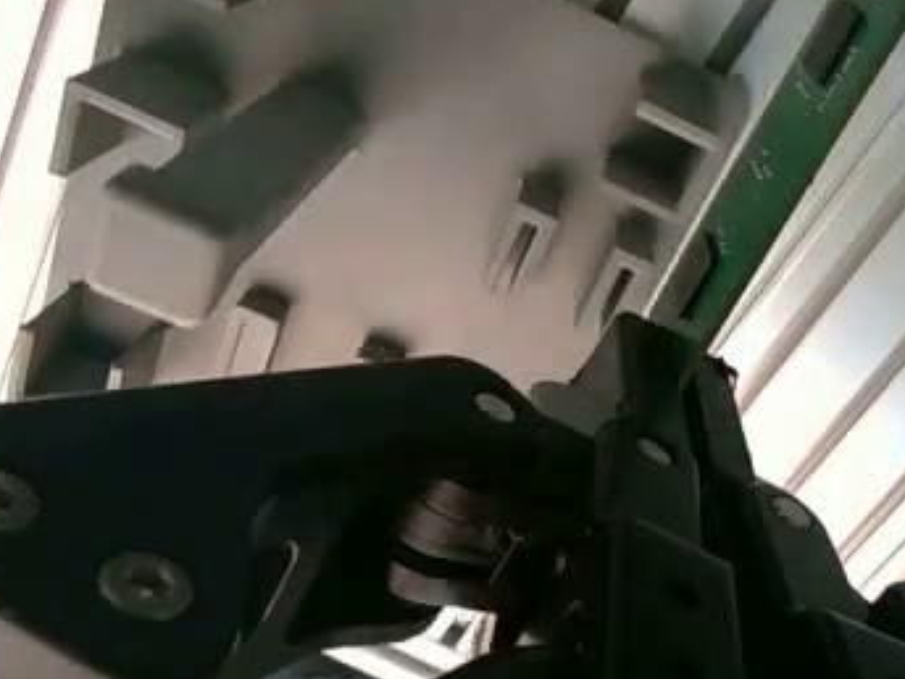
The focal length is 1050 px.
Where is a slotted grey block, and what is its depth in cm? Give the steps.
Pixel: (153, 90)
Endpoints: (58, 118), (221, 89)
Apparent size = √((221 − 58)² + (118 − 89)²) = 166 px
True size ≈ 5.2 cm
Depth = focal length × true size ÷ apparent size = 1050 × 5.2 ÷ 166 = 32.9 cm
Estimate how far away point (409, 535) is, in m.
0.11
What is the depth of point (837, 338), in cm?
39.3
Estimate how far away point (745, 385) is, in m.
0.41
